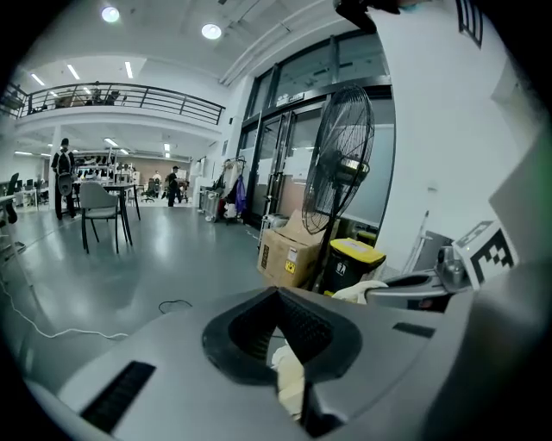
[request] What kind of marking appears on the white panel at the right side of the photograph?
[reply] A black-and-white square fiducial marker pattern
[request] how far past the point at x=333, y=221 is the yellow-lidded bin seen at x=354, y=256, depth-wise
In cm, please.
[reply] The yellow-lidded bin seen at x=354, y=256 is farther by 15.3 cm.
[request] Distance of the point at x=392, y=202 from the lens? In cm, please.
[reply] Depth: 91.0 cm.
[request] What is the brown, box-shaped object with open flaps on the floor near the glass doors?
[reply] A cardboard box
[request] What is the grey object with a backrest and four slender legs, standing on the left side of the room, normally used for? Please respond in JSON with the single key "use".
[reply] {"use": "sitting"}
[request] Say whether the standing fan seen at x=341, y=164 is located less than 35 cm from the camera that shot this. (yes/no)
[reply] No
